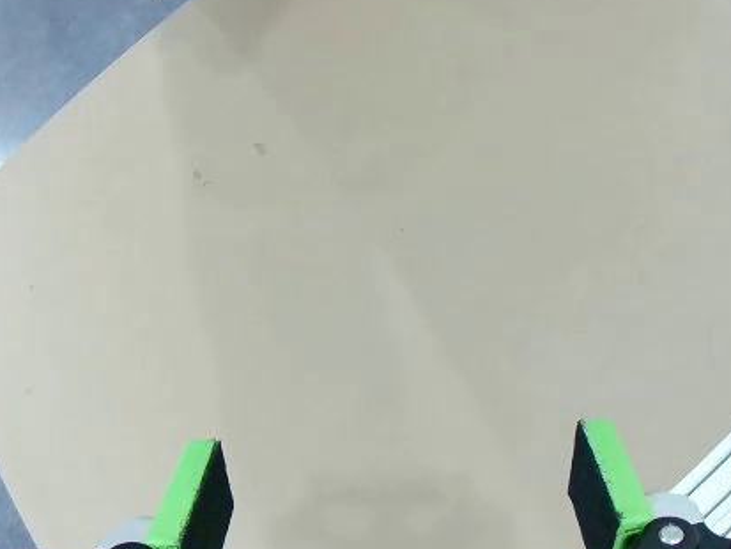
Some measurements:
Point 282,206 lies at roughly 496 mm from the camera.
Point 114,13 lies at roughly 1694 mm from the camera.
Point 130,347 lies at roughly 497 mm from the camera.
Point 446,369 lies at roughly 446 mm from the camera.
